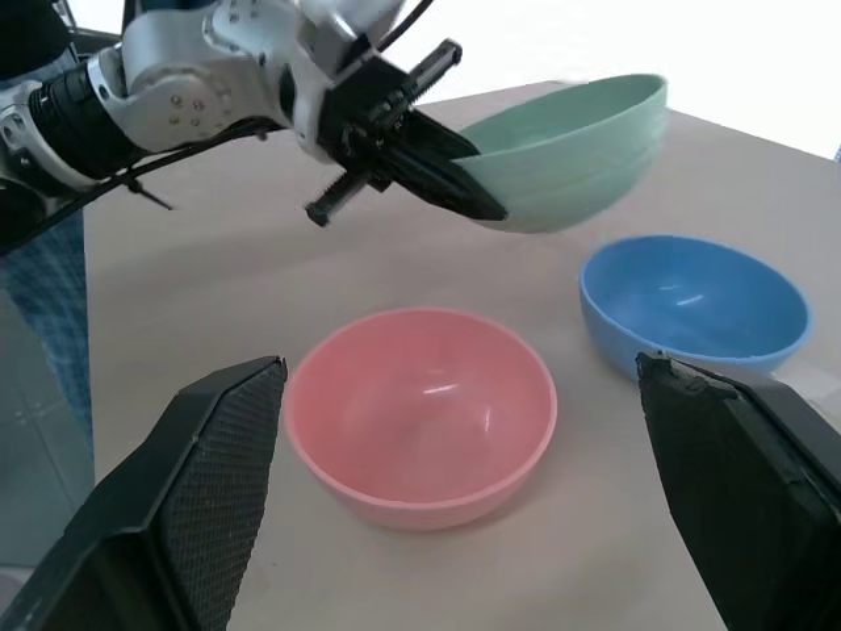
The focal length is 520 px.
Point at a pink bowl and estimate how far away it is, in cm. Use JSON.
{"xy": [422, 410], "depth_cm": 30.6}
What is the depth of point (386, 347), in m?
0.299
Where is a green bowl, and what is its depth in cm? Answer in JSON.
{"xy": [561, 154], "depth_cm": 23.4}
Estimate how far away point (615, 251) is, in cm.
34.9
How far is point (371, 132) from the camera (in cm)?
25.9
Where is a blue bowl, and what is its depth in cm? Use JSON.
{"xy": [693, 299], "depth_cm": 36.2}
